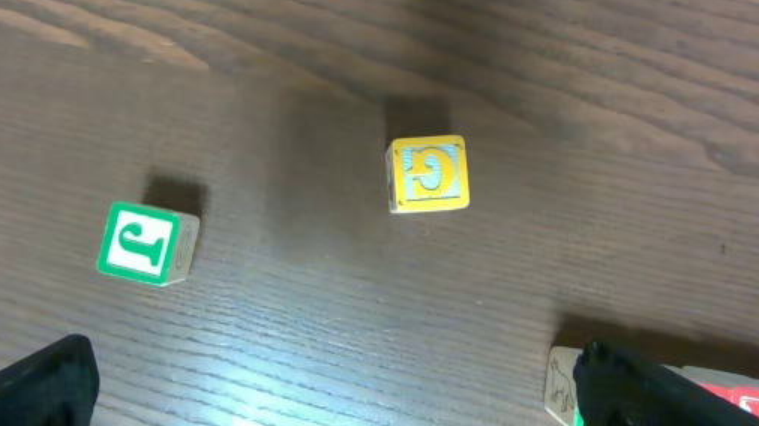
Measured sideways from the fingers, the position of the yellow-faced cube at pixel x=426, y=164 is 40 millimetres to the right.
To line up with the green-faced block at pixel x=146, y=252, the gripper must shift left.
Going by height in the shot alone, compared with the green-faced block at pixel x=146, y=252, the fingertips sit lower.
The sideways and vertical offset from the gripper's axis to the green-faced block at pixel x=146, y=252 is 76 millimetres to the left and 39 millimetres down.
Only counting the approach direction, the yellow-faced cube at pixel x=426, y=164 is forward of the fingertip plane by 116 millimetres.
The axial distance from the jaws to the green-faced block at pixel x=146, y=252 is 99 millimetres.
